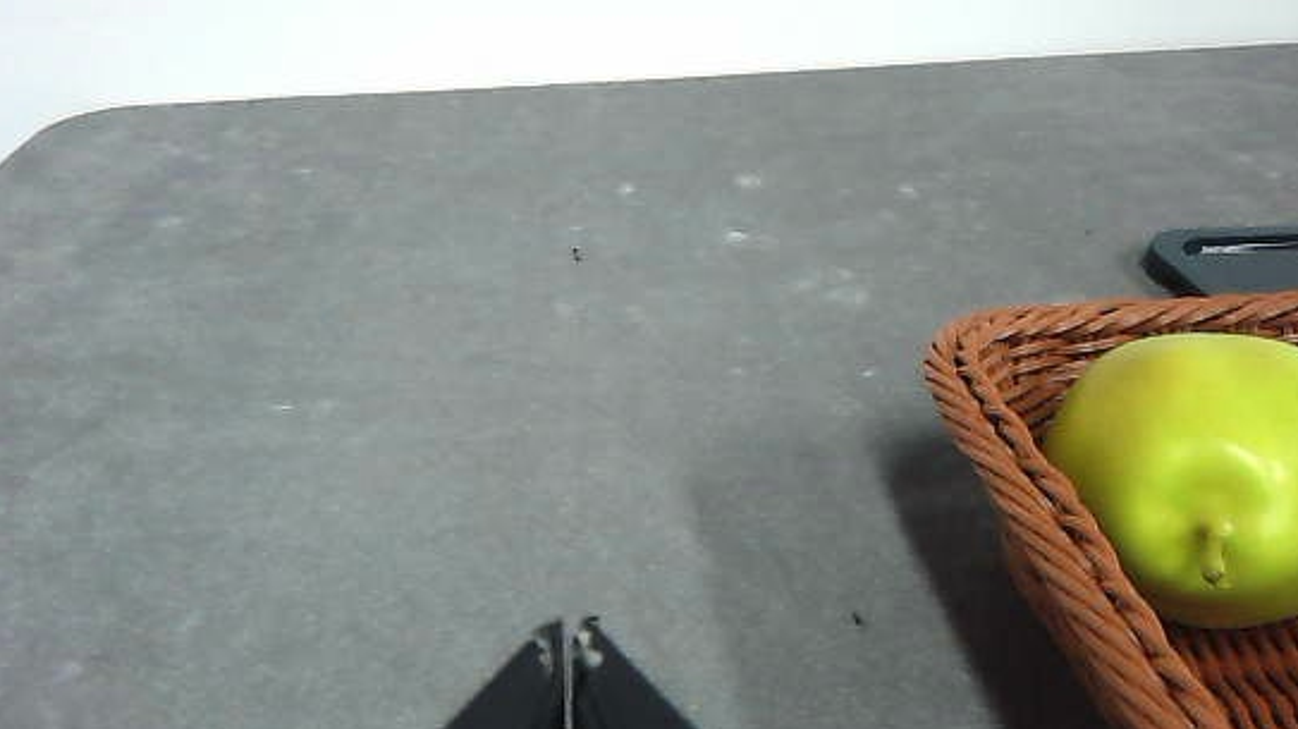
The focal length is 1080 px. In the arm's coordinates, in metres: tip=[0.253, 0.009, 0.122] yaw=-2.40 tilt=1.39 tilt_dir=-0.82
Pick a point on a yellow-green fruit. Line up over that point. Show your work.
Yellow-green fruit: at (1196, 474)
Spot straight below the gripper: below the image
Gap right in the image ≈ 0.133 m
Gap up in the image ≈ 0.096 m
Image right, in the arm's axes = (cos(yaw), sin(yaw)) = (cos(-2.40), sin(-2.40)) = (-0.737, -0.675)
Image up, in the arm's axes = (-sin(yaw), cos(yaw)) = (0.675, -0.737)
Move = gap right * image right + gap up * image up = 0.133 * (-0.737, -0.675) + 0.096 * (0.675, -0.737) = (-0.033, -0.161) m
Goal = tip + move = (0.253, 0.009) + (-0.033, -0.161) = (0.220, -0.152) m
Distance to move = sqrt((-0.033)^2 + (-0.161)^2) = 0.164 m
Lined up before the move (within 0.02 m)? 0.164 >= 0.02, so no
